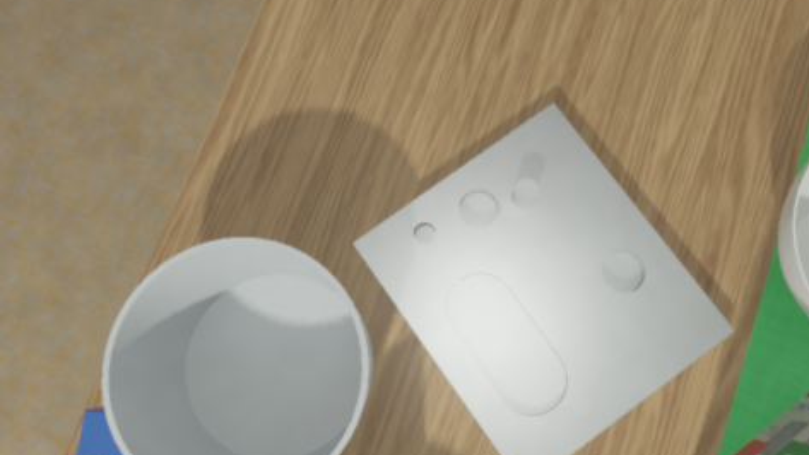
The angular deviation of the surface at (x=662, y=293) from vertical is 90 deg.
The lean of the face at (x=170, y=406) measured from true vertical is 6 deg.
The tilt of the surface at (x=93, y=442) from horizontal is 0 deg.
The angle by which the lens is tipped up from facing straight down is 12 deg.
